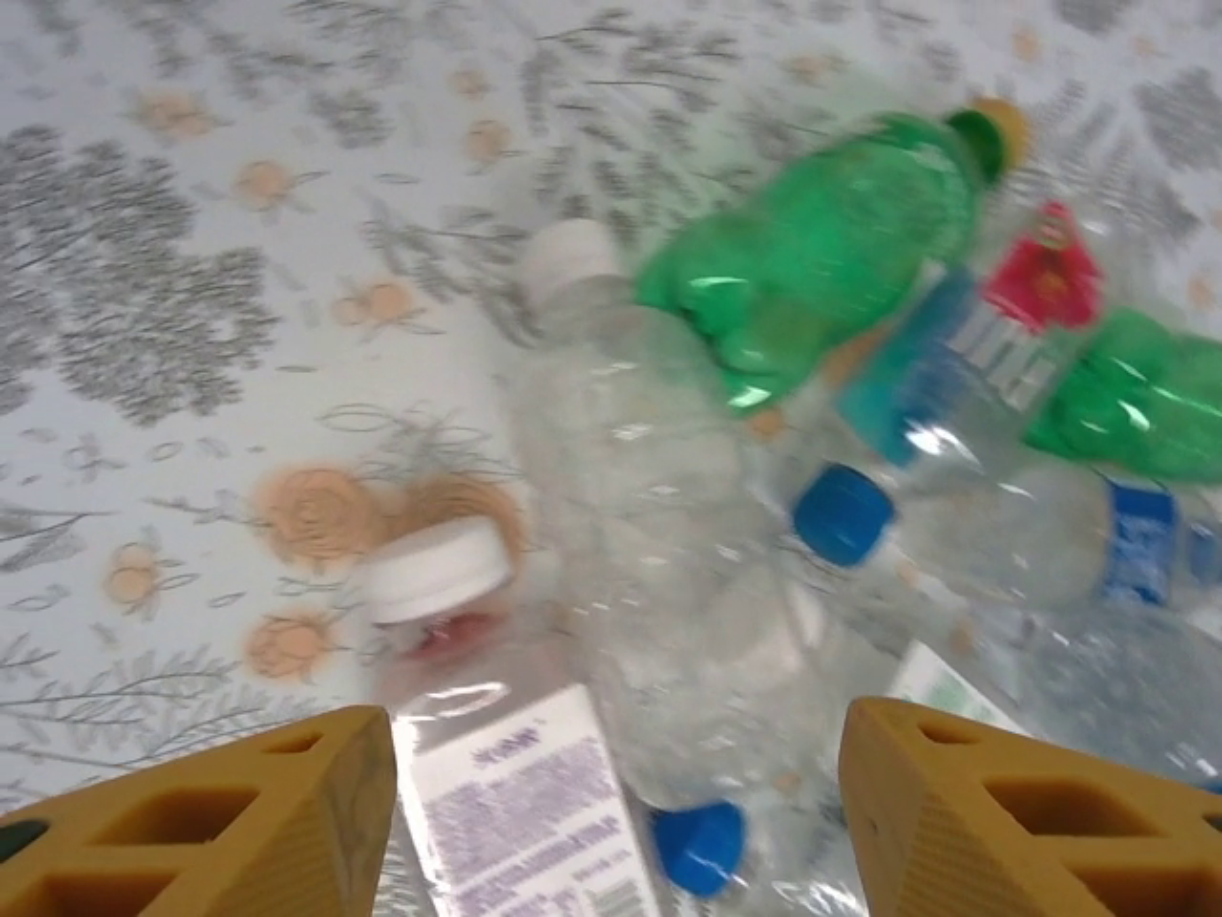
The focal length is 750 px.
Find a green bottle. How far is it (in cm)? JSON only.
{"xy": [1135, 405], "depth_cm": 28.1}
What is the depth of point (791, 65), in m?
0.28
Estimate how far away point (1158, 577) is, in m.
0.28
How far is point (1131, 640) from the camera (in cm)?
27.4
